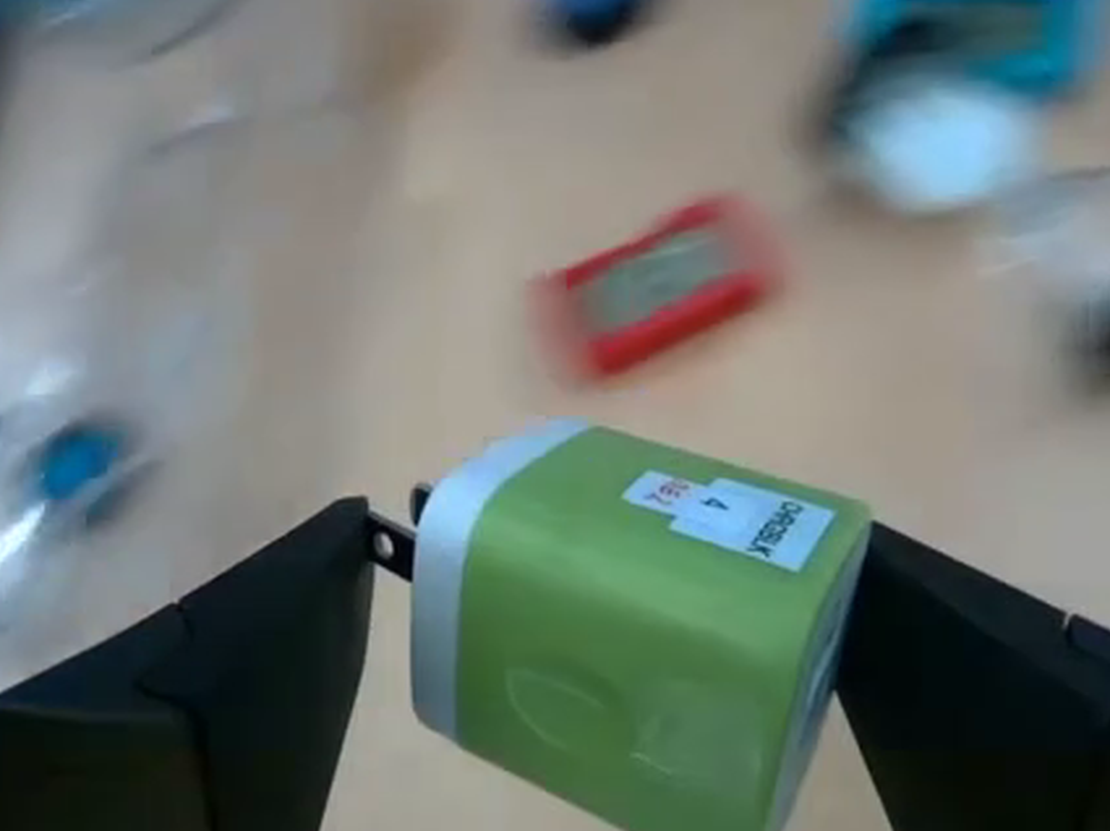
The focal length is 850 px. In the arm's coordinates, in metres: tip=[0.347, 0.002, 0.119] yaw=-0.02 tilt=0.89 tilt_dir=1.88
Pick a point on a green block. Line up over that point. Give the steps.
Green block: pixel (633, 633)
Going straight down, the gripper lands at: (589, 540)
Offset right in the image ≈ 0.012 m
Offset up in the image ≈ -0.018 m
Image right, in the arm's axes = (cos(yaw), sin(yaw)) = (cos(-0.02), sin(-0.02)) = (1.000, -0.020)
Image up, in the arm's axes = (-sin(yaw), cos(yaw)) = (0.020, 1.000)
Move = offset right × image right + offset up × image up = 0.012 × (1.000, -0.020) + (-0.018) × (0.020, 1.000) = (0.012, -0.018) m
Target = tip + move = (0.347, 0.002) + (0.012, -0.018) = (0.359, -0.016) m
Distance to move = √(0.012² + (-0.018)²) = 0.022 m
Already lined up (within 0.02 m)? 0.022 ≥ 0.02, so no
